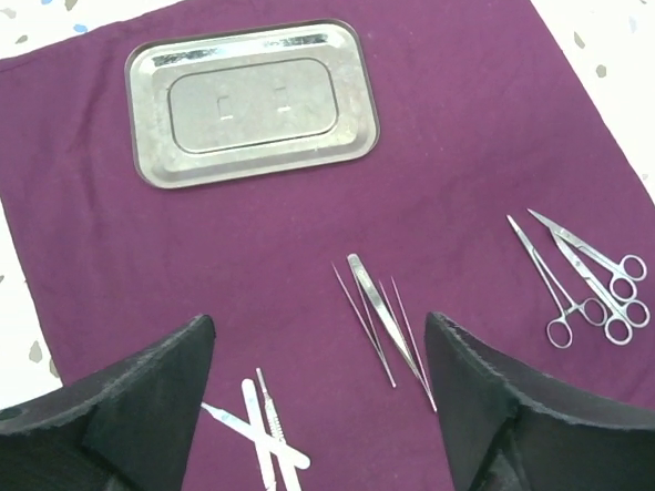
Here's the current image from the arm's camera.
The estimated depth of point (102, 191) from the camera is 42.9 cm.
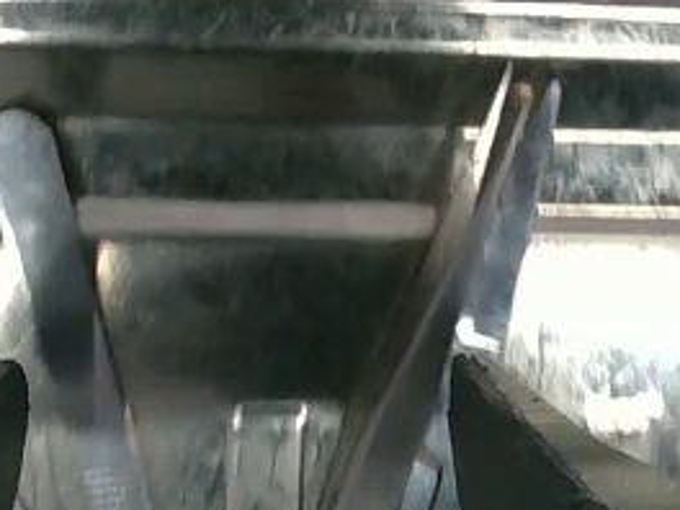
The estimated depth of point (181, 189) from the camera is 15.3 cm.
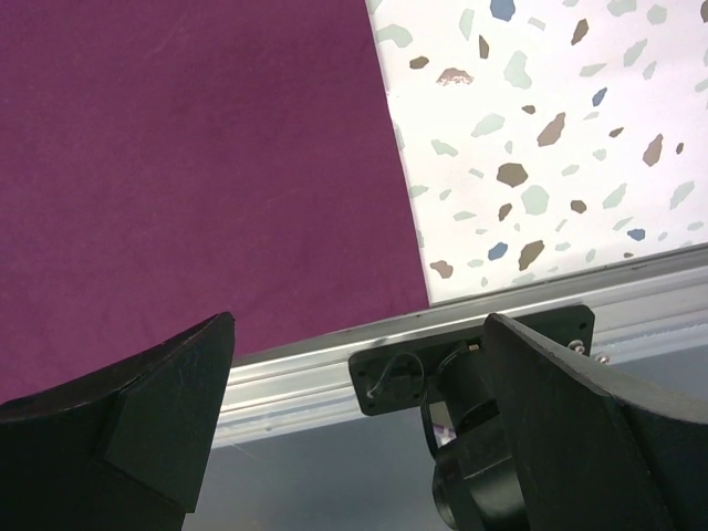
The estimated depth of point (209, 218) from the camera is 27.2 cm.
